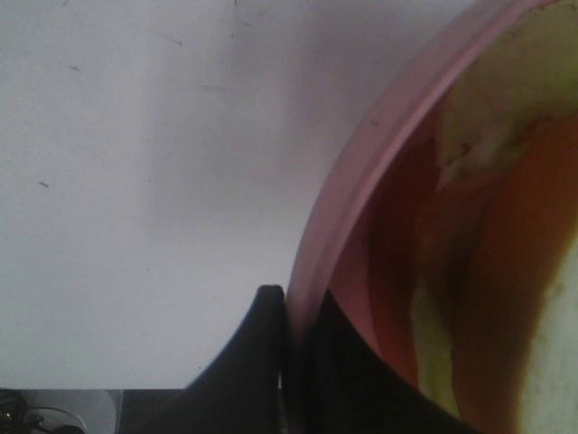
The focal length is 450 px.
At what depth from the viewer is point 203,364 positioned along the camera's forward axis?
0.252 meters

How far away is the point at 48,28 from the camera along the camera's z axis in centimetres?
18.6

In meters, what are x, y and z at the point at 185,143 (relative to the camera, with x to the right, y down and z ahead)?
(-0.049, -0.027, 0.214)

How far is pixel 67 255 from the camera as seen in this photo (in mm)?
216

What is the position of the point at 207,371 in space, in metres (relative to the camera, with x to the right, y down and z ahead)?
(-0.014, 0.029, 0.077)

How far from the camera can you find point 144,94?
0.203 meters

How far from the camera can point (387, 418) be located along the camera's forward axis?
63mm

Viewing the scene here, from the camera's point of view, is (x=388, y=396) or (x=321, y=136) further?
(x=321, y=136)

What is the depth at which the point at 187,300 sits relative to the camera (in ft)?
0.782

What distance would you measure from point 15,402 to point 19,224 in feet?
0.315

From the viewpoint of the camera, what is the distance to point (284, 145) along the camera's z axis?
0.226 metres

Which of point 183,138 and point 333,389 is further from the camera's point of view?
point 183,138

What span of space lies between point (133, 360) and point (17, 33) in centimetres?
16.4

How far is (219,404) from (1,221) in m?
0.183

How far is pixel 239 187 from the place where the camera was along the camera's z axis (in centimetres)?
22.7

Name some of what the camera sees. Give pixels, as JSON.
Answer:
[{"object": "pink plate", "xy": [361, 173]}]

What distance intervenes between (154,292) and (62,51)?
0.393ft

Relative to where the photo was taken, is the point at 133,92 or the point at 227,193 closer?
the point at 133,92
